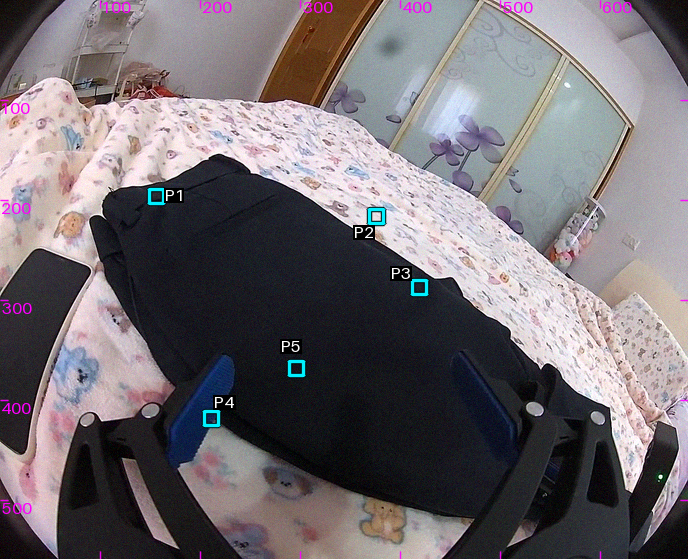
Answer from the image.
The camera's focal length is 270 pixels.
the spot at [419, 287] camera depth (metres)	0.232
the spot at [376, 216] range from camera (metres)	0.399
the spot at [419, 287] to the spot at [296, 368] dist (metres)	0.144
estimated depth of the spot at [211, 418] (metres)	0.077
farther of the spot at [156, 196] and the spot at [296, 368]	spot at [156, 196]
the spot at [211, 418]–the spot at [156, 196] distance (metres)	0.174
